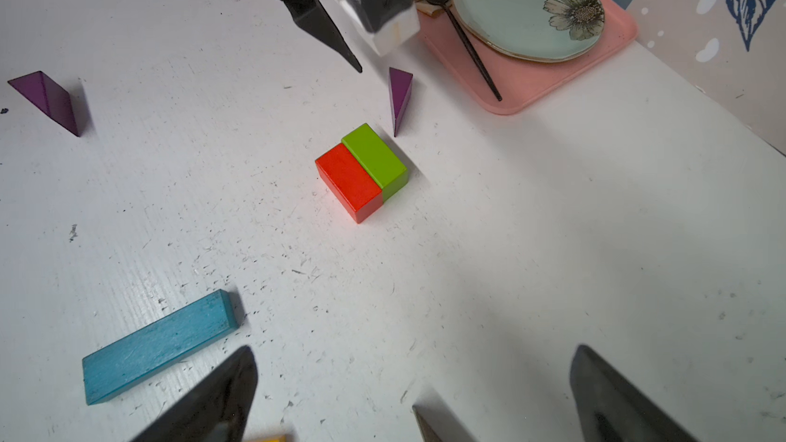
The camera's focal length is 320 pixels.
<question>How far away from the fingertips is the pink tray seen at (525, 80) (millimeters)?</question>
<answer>346 mm.</answer>
